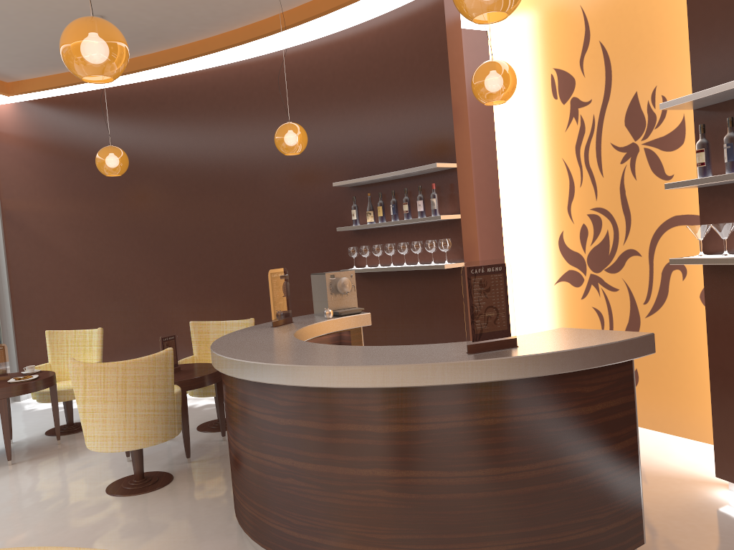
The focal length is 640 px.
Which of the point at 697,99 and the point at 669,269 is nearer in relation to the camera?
the point at 697,99

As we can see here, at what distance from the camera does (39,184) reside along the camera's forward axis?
799cm

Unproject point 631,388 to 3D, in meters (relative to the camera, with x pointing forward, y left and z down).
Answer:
(3.00, -1.25, 0.54)

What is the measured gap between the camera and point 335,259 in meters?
6.67

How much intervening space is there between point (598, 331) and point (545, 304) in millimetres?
2703

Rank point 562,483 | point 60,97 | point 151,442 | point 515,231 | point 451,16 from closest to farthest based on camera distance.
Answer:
point 562,483, point 151,442, point 451,16, point 515,231, point 60,97

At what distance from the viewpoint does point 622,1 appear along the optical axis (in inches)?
191

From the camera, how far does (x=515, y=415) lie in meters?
2.78

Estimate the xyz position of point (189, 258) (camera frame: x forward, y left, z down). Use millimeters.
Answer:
(7522, 2099, -191)

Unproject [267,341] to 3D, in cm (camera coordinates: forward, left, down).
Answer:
(385, 60, 40)

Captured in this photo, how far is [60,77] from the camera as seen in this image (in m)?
7.62

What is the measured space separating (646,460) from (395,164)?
3.33 m

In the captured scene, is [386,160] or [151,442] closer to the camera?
[151,442]

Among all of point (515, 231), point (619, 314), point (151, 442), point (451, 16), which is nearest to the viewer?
point (151, 442)

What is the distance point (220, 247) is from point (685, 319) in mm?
4904

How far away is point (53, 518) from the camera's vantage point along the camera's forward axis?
4207 mm

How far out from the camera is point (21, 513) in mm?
4356

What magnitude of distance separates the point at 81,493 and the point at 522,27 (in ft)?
17.5

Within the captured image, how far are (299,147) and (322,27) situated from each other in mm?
1645

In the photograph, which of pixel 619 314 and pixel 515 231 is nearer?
pixel 619 314

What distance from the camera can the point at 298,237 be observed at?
691cm

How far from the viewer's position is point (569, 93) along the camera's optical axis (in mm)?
5373

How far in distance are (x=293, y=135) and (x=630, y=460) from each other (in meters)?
3.80
